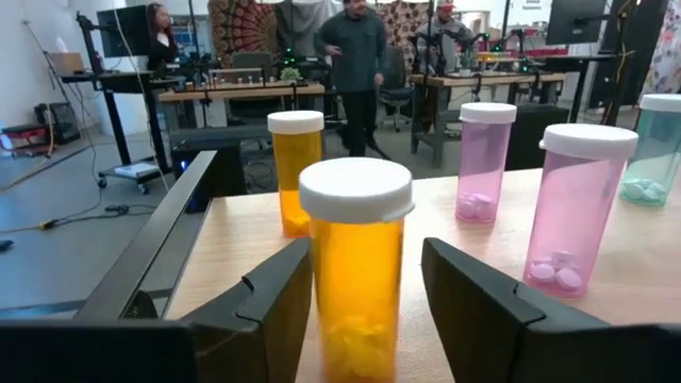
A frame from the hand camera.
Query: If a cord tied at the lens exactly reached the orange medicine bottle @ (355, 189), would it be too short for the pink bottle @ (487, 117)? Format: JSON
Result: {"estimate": "yes"}
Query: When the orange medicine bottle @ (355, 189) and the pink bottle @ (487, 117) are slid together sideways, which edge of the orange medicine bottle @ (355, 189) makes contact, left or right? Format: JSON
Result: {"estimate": "right"}
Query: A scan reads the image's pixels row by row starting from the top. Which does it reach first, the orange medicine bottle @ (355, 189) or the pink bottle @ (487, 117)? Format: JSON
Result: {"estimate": "the pink bottle"}
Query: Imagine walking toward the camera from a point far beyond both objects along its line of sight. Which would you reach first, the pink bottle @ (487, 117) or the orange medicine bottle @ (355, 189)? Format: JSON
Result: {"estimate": "the pink bottle"}
